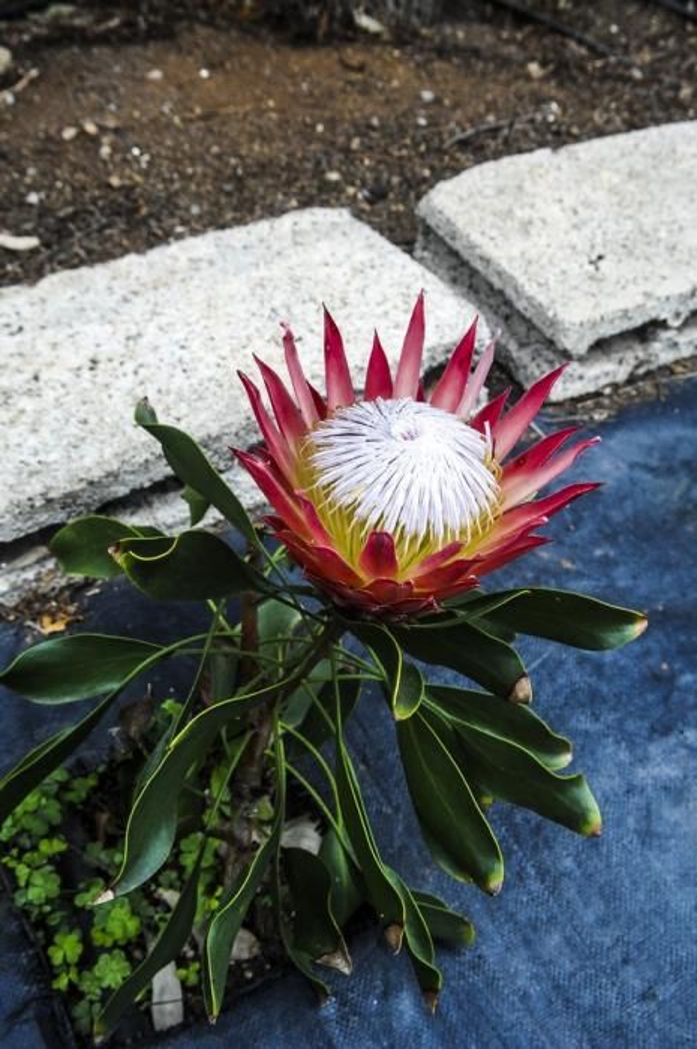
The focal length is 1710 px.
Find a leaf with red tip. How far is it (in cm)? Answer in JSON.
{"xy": [447, 805], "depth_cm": 81.9}
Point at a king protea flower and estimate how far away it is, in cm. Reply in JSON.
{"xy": [403, 474], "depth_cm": 78.4}
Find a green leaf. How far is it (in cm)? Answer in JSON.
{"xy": [240, 899], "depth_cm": 81.5}
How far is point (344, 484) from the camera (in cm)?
78.8
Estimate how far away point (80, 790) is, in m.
1.017
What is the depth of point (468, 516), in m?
0.790
